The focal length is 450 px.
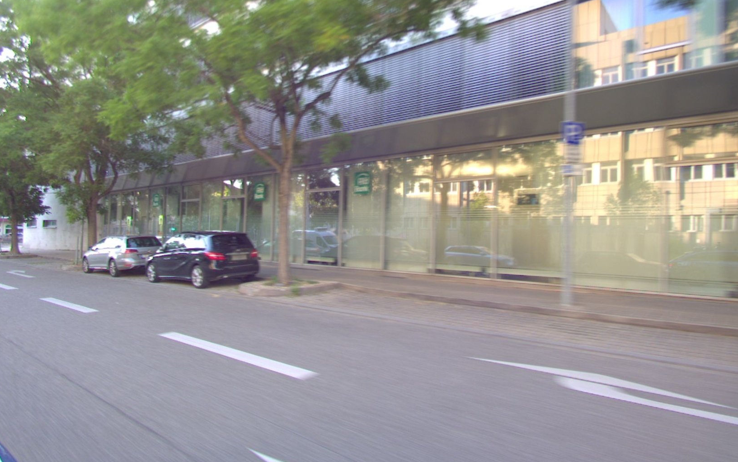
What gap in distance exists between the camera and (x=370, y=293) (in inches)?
421

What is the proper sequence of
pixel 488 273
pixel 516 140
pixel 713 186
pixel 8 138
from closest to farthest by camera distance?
pixel 713 186, pixel 516 140, pixel 488 273, pixel 8 138

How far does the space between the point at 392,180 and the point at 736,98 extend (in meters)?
8.41

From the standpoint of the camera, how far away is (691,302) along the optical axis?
9013 mm

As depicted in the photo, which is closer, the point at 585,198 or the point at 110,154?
the point at 585,198

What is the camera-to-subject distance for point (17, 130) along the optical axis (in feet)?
47.7

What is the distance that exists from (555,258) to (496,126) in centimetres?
341

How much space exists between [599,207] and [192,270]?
34.1 ft

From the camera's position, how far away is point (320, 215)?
1963 centimetres

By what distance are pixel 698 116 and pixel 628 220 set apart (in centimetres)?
235

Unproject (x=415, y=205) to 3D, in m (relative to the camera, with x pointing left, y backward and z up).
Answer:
(-1.41, -13.84, 0.75)

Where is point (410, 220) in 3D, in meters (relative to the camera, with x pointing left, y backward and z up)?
(-1.26, -13.94, 0.31)

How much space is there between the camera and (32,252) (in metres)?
32.6

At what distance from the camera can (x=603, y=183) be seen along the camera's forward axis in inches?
420

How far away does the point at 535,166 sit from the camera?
13.7m

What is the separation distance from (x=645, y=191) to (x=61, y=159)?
16380 millimetres

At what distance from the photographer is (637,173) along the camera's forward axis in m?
10.2

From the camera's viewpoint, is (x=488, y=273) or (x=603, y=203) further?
(x=488, y=273)

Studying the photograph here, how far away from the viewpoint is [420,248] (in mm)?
13614

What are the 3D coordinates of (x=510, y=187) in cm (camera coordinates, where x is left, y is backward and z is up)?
(-542, -1751, 164)

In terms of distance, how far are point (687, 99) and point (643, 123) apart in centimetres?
114

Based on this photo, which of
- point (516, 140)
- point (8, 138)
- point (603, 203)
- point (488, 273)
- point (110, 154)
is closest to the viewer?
point (603, 203)
